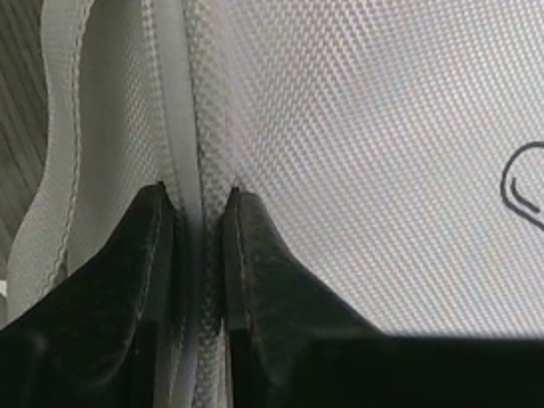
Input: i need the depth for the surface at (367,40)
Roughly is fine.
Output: Roughly 14 centimeters
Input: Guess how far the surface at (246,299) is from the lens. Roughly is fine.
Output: Roughly 9 centimeters
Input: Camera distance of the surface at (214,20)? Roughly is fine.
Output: Roughly 12 centimeters
